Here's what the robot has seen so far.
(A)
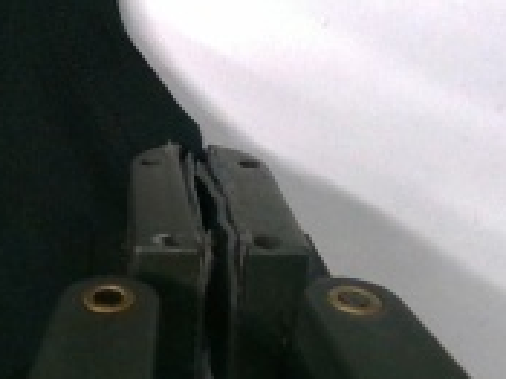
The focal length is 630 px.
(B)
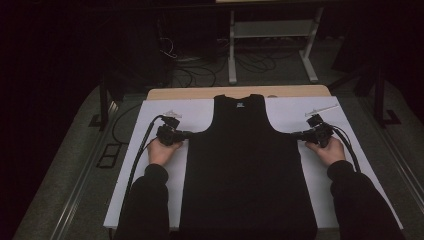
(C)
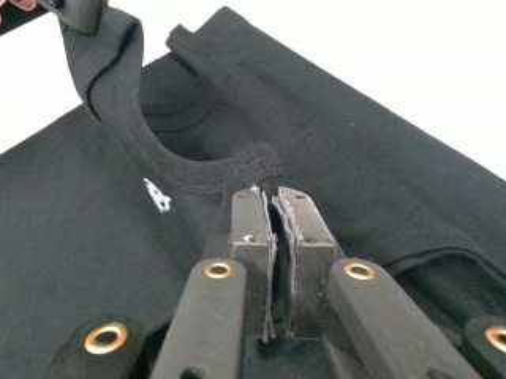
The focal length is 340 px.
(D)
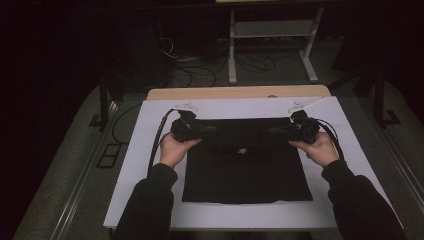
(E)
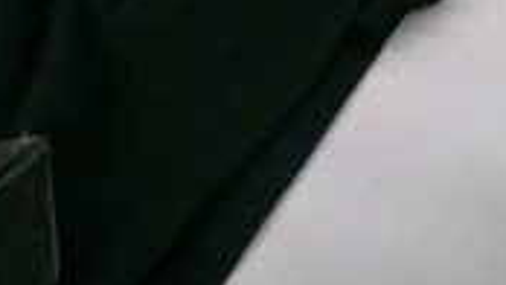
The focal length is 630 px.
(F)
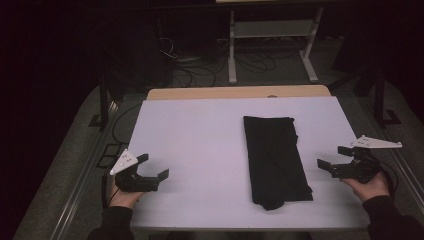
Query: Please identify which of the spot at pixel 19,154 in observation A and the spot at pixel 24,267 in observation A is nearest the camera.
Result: The spot at pixel 24,267 in observation A
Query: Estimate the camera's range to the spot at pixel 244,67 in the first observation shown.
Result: 133 mm
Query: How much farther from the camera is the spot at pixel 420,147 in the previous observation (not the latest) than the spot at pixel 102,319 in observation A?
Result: 119 mm
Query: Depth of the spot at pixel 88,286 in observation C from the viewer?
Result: 215 mm
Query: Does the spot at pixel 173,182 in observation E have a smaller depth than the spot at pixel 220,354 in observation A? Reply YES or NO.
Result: NO
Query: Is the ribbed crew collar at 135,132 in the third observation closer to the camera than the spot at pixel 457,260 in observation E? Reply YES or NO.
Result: NO
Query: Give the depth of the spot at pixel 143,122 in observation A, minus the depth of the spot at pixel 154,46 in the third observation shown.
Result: -238 mm
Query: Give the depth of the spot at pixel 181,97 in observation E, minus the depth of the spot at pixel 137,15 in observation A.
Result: 74 mm
